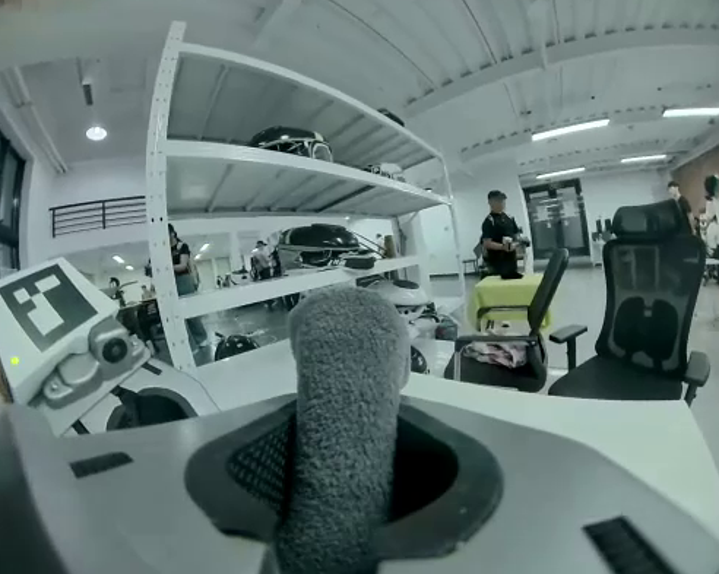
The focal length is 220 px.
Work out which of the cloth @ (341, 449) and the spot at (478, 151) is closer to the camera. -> the cloth @ (341, 449)
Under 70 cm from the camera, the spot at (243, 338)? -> no
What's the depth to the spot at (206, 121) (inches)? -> 30.9 in
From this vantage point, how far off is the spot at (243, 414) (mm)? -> 70 mm
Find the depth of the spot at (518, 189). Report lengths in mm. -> 4443 mm
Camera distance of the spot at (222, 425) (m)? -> 0.059 m
